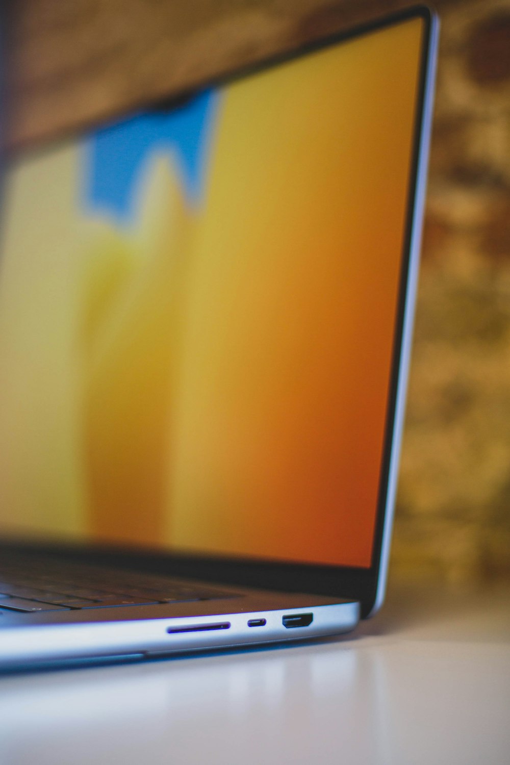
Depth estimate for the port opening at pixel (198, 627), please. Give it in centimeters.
37 cm.
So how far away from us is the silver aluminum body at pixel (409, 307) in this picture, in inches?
17 in.
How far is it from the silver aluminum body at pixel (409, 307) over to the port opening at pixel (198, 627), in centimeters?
15 cm.
